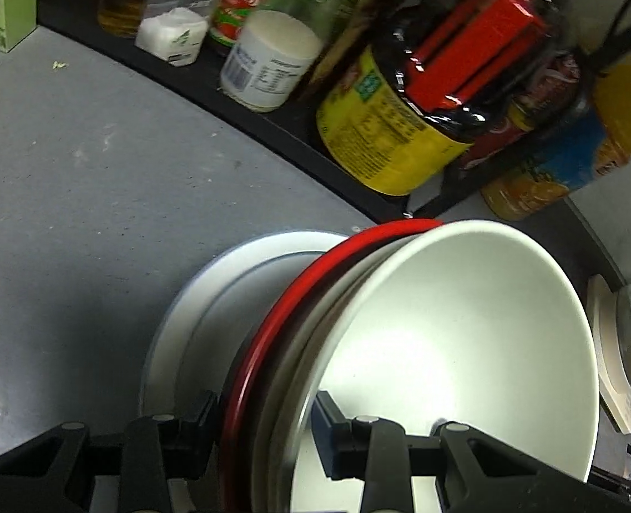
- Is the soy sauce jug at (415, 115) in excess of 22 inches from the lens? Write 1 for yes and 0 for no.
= 0
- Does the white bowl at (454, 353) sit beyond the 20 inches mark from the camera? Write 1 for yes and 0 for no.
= 0
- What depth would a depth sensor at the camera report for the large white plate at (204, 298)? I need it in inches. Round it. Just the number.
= 8
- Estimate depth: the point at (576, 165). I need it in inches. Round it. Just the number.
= 13
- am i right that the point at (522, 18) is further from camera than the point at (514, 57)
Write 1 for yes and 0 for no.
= 0
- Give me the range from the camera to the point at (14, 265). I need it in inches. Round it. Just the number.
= 7
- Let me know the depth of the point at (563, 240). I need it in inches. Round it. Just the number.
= 20
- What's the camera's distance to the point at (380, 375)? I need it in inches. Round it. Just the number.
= 7
